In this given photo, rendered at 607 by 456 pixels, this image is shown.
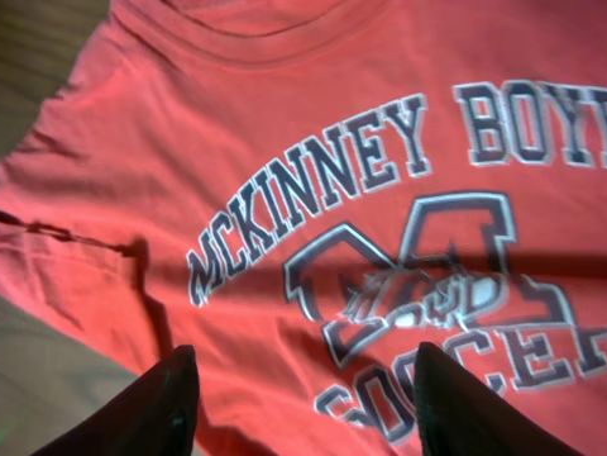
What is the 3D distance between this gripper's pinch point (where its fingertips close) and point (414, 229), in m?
0.170

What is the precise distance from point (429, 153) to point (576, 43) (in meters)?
0.089

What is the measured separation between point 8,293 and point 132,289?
123mm

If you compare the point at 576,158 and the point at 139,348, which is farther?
the point at 139,348

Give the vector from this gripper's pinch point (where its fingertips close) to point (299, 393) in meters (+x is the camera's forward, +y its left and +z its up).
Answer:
(0.199, 0.003, -0.084)

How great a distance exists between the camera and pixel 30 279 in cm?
32.2

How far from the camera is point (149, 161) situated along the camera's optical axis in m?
0.276

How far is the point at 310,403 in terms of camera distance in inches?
11.52

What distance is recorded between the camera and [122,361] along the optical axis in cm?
32.3

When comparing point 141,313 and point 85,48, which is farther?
point 141,313

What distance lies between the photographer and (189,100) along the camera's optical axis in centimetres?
26.0

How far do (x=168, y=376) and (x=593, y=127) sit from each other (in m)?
0.239

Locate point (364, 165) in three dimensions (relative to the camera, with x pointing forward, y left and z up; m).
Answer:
(0.245, -0.037, 0.037)

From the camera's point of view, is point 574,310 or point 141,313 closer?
point 574,310

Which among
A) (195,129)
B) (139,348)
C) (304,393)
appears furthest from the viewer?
(139,348)

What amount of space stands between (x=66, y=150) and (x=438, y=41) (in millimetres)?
255

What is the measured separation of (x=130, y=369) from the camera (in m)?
0.323

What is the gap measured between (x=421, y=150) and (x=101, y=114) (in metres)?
0.211

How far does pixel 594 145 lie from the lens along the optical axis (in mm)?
215

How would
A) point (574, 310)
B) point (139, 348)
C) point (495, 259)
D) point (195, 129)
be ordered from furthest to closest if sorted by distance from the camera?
1. point (139, 348)
2. point (195, 129)
3. point (495, 259)
4. point (574, 310)

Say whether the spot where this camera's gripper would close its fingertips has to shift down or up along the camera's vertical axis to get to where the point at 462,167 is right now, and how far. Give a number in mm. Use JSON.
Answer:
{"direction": "up", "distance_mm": 69}

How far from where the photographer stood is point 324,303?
0.250m

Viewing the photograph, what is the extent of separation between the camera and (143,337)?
12.18 inches

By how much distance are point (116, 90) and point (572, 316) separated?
305 millimetres

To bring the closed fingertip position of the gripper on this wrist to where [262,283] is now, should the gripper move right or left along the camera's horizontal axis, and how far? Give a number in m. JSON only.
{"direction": "left", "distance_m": 0.027}

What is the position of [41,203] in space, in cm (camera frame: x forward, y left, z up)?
(30.6, 19.7, 1.9)

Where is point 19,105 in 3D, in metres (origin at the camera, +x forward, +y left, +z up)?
(0.290, 0.203, 0.087)
